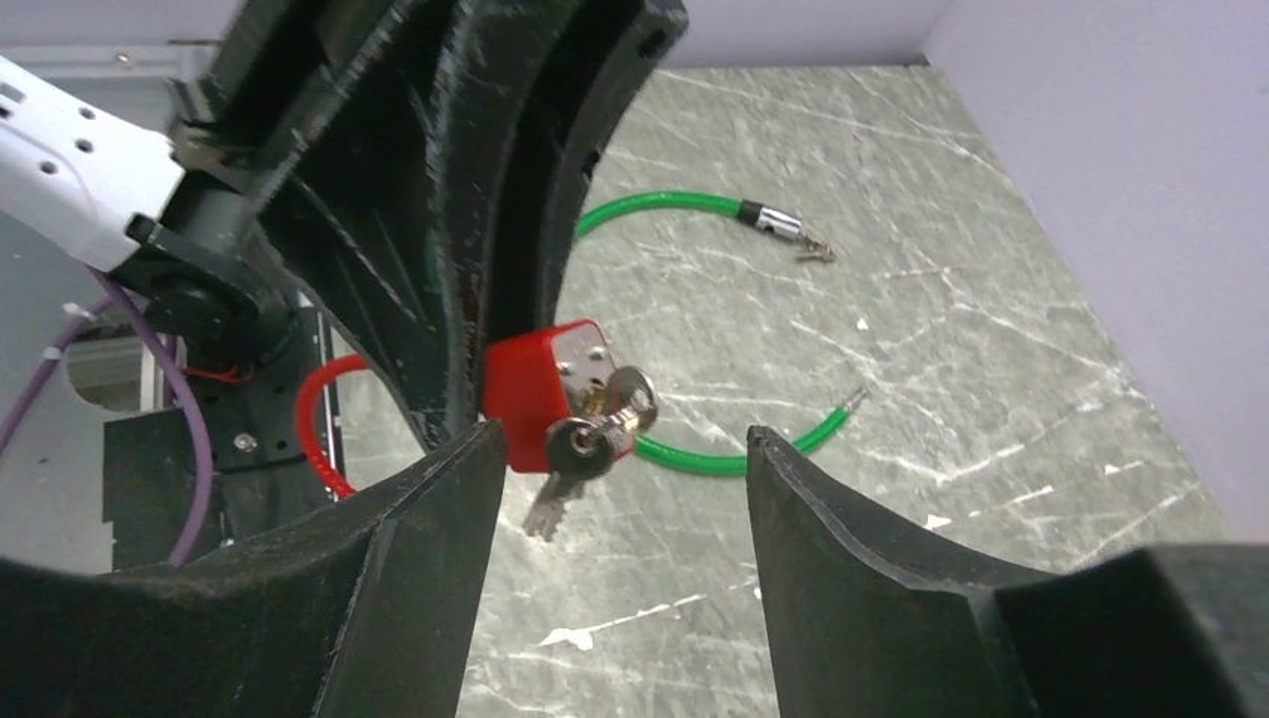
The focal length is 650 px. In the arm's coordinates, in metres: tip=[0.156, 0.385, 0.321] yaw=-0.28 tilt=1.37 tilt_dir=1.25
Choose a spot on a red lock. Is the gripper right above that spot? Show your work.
Red lock: at (548, 367)
Where the gripper would land: (621, 437)
Error right in the image: about -0.018 m
Error up in the image: about 0.009 m
Image right, in the arm's axes = (cos(yaw), sin(yaw)) = (cos(-0.28), sin(-0.28)) = (0.961, -0.276)
Image up, in the arm's axes = (-sin(yaw), cos(yaw)) = (0.276, 0.961)
Move = error right * image right + error up * image up = -0.018 * (0.961, -0.276) + 0.009 * (0.276, 0.961) = (-0.015, 0.014) m
Goal = tip + move = (0.156, 0.385) + (-0.015, 0.014) = (0.141, 0.399) m
Distance to move = sqrt((-0.015)^2 + 0.014^2) = 0.021 m
Lined up (within 0.02 m)? 0.021 >= 0.02, so no
